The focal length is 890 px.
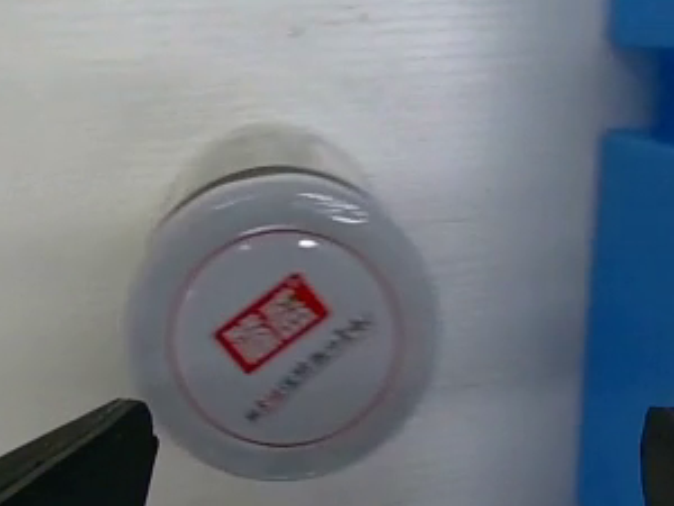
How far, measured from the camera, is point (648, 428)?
0.466 ft

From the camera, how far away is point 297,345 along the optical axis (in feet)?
0.560

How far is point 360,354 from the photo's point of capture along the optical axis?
172 mm

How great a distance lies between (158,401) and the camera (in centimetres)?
17.3

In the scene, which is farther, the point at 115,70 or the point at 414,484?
the point at 414,484

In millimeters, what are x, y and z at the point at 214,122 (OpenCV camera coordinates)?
(-33, -36, 253)

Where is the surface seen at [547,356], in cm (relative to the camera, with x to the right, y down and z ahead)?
(6.8, 3.3, 27.7)

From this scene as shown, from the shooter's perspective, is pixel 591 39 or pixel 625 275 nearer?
pixel 625 275

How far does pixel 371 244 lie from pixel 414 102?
9.9 centimetres

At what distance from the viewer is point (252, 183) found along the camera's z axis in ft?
0.545

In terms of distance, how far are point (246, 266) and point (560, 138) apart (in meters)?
0.132

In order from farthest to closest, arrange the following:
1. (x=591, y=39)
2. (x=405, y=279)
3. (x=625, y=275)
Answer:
(x=591, y=39) → (x=625, y=275) → (x=405, y=279)

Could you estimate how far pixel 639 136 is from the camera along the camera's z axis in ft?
0.779

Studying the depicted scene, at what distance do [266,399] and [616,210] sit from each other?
0.407 ft

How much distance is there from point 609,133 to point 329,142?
8.2cm

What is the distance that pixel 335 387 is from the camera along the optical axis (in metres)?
0.173

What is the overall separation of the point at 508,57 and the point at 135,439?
0.161m

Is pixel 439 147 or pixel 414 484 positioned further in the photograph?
pixel 414 484

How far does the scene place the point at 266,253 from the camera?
166mm

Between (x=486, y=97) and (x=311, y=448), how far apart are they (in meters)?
0.126

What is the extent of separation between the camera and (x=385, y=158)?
259 mm

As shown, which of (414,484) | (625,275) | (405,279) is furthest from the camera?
(414,484)

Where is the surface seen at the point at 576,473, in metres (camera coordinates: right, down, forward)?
(0.081, 0.074, 0.288)
